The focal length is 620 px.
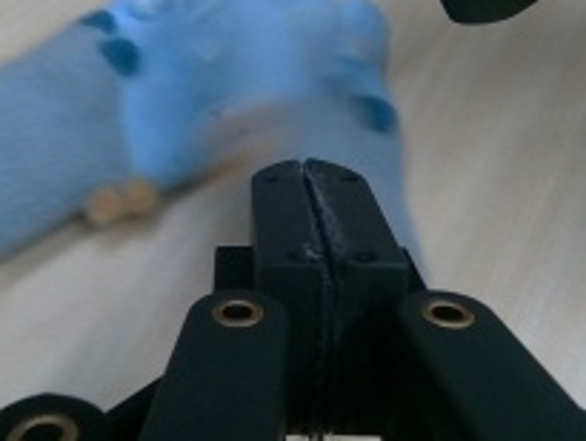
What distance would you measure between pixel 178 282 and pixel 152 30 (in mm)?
86

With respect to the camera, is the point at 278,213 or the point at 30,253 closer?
the point at 278,213

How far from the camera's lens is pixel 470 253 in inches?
7.02

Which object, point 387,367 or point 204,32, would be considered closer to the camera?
point 387,367

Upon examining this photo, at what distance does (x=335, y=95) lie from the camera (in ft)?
0.571

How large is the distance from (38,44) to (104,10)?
0.081 feet

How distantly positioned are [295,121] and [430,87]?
2.40 inches

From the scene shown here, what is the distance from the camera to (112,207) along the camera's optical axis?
161mm

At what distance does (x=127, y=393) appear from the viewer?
0.146m

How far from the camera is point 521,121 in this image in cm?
20.7

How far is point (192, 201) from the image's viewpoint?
0.571 feet

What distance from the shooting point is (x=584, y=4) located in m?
0.243

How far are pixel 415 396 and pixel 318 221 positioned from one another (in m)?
0.033

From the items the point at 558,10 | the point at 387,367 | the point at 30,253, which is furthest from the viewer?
the point at 558,10

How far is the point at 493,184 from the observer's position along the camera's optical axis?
19.2 centimetres

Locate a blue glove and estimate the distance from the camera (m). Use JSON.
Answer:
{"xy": [190, 104], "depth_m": 0.182}

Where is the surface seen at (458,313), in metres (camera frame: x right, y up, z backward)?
(0.020, -0.011, -0.077)

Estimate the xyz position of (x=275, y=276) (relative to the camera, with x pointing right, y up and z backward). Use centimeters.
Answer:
(-0.2, -0.7, -8.2)
